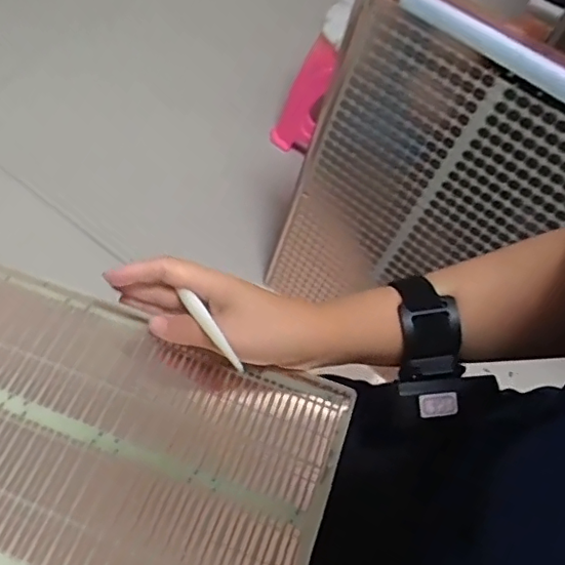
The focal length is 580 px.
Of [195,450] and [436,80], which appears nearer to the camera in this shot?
[195,450]

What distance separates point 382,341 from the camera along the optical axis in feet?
1.28

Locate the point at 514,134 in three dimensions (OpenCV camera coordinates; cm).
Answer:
(21.3, -13.5, 58.3)

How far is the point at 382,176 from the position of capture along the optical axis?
697 mm

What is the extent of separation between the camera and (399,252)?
30.00 inches

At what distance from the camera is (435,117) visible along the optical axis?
613 millimetres

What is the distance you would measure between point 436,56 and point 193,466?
0.43m

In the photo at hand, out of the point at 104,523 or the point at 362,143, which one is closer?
the point at 104,523

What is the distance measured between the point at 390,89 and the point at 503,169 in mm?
138

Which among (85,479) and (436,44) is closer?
(85,479)

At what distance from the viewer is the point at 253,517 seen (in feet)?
1.16

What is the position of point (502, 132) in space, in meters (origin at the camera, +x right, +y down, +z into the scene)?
(0.205, -0.139, 0.589)

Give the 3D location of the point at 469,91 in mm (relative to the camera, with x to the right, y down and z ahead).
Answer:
(170, -175, 578)

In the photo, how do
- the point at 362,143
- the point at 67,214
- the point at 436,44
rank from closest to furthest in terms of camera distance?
the point at 436,44 → the point at 362,143 → the point at 67,214

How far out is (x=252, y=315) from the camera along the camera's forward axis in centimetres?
38.5

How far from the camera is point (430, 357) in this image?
15.53 inches

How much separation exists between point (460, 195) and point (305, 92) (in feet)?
1.48

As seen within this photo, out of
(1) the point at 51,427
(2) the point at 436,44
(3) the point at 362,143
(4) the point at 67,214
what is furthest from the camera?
(4) the point at 67,214

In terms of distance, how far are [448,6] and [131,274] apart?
36.7cm

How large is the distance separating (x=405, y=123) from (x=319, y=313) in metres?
0.32

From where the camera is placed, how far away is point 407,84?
0.61 m

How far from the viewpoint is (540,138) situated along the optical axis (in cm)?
57.1

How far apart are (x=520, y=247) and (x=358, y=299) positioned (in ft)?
0.35
